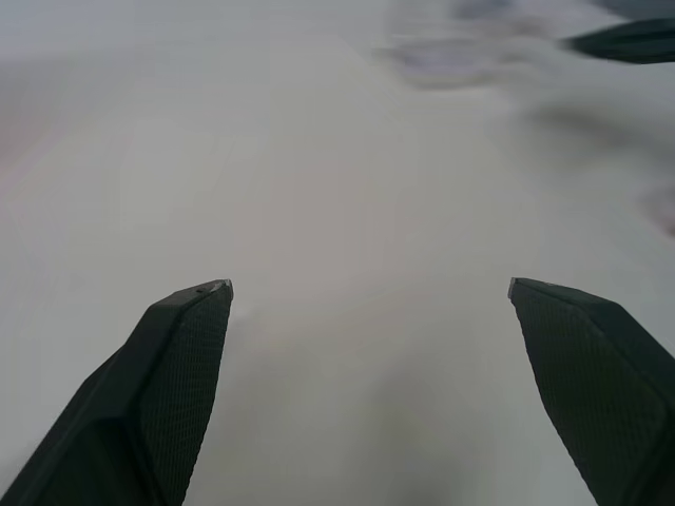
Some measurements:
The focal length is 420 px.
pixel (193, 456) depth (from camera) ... 7.5 centimetres.
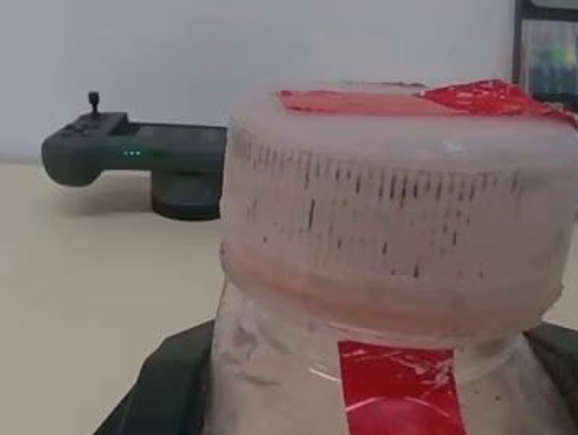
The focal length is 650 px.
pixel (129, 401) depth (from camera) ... 7.1 centimetres.
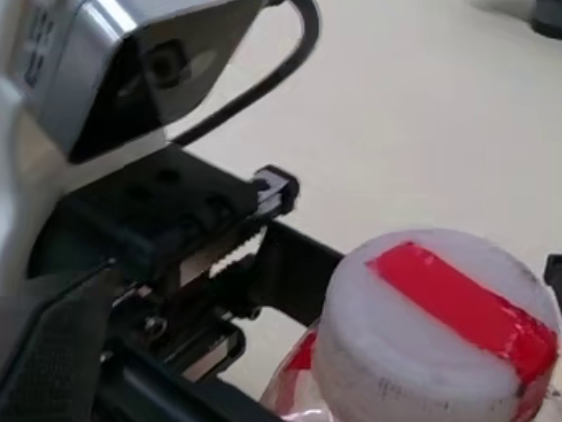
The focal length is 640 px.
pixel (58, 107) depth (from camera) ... 12.8 centimetres.
